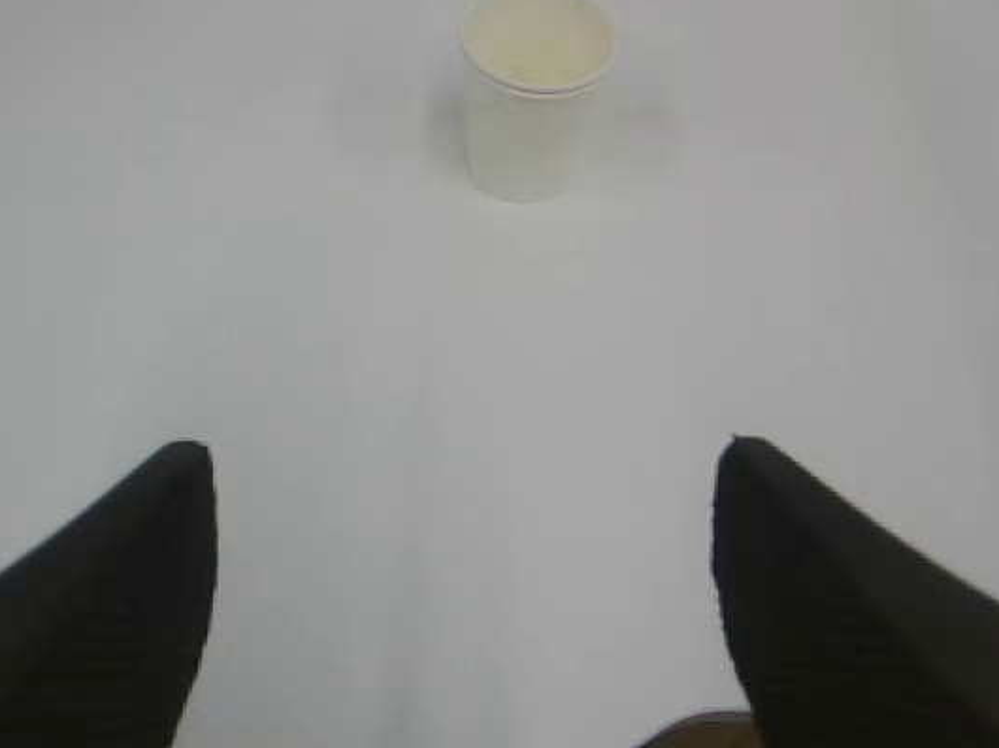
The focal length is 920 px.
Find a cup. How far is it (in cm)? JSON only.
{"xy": [538, 42], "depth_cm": 45.4}
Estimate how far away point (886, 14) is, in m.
0.58
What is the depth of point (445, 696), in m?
0.33
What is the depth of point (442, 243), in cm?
45.2
